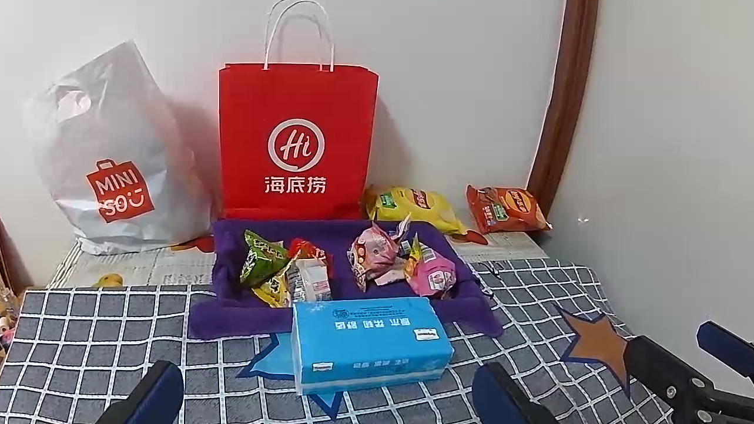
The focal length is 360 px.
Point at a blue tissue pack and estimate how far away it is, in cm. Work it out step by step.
Pixel: (378, 342)
Edges: (366, 299), (376, 386)
Size in pixels = √((376 − 366)² + (386 − 299)²) = 88 px
Real size ≈ 9.3 cm
Distance = focal length × real size / size in pixels = 360 × 9.3 / 88 = 38.0 cm
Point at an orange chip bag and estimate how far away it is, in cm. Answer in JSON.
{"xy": [498, 209], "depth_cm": 68.7}
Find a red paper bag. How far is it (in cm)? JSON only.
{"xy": [296, 127], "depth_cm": 50.5}
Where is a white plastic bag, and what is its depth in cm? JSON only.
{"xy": [113, 156], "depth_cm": 42.2}
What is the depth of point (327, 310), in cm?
37.4
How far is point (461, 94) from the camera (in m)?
0.623
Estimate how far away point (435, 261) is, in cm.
45.4
